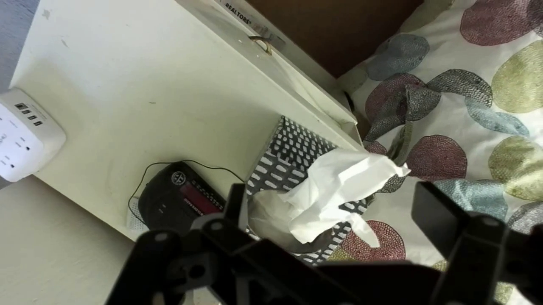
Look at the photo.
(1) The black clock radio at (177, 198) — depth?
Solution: In this image, the depth of the black clock radio at (177, 198) is roughly 424mm.
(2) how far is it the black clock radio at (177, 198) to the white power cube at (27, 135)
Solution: The distance from the black clock radio at (177, 198) to the white power cube at (27, 135) is 216mm.
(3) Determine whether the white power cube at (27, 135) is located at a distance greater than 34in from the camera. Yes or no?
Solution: No.
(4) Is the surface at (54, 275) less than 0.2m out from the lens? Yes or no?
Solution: No.
